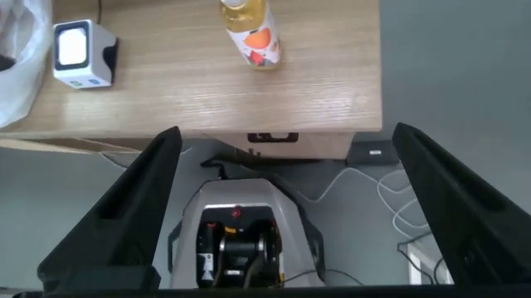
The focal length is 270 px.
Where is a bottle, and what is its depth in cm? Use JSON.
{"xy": [247, 16], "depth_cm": 33.7}
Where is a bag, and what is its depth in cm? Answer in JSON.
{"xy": [25, 13], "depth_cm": 63.5}
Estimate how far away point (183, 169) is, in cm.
128.3
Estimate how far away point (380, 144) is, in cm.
106.8
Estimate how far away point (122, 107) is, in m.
0.538
